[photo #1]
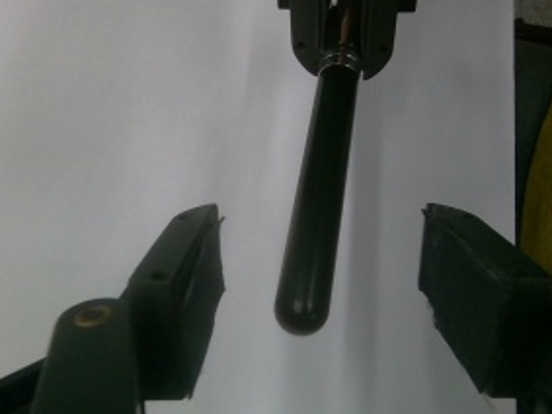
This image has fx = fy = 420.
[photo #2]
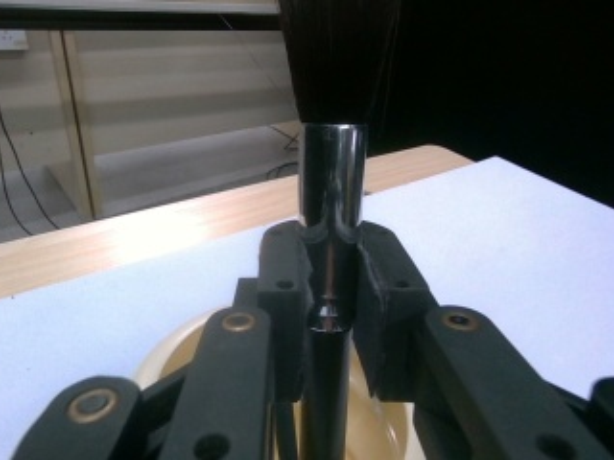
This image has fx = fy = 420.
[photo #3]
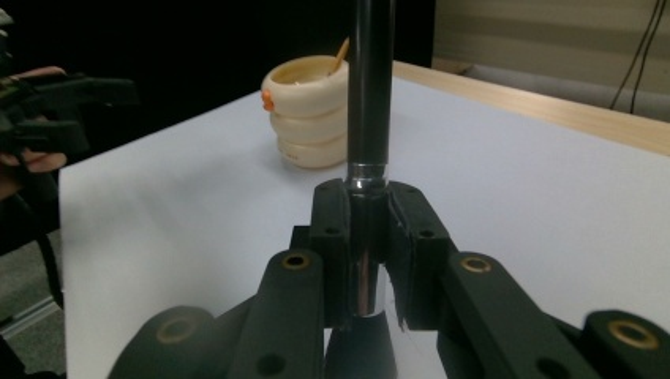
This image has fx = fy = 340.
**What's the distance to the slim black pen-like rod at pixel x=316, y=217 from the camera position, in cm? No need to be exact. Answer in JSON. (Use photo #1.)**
{"estimate_cm": 9}

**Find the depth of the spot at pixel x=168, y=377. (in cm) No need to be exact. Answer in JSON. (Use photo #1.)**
{"estimate_cm": 7}

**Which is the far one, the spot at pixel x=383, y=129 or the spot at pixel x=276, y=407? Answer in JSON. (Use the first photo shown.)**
{"estimate": "spot at pixel x=383, y=129"}

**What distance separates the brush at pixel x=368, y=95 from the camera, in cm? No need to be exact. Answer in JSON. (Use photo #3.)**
{"estimate_cm": 8}

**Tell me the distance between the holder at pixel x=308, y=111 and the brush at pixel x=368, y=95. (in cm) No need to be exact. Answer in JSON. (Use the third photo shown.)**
{"estimate_cm": 27}

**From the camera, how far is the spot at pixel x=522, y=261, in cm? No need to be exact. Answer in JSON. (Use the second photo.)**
{"estimate_cm": 39}

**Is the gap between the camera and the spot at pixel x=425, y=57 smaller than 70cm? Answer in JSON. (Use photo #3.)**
{"estimate": false}

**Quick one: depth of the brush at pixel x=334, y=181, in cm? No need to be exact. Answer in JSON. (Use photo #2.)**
{"estimate_cm": 9}

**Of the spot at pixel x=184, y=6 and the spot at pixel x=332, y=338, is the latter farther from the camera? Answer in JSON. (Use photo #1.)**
{"estimate": false}

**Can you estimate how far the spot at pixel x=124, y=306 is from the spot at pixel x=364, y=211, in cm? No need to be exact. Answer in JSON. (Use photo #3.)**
{"estimate_cm": 28}

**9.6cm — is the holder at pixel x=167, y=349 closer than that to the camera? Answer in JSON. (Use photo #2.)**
{"estimate": false}

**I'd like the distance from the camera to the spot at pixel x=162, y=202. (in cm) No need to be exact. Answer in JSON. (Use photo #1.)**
{"estimate_cm": 19}

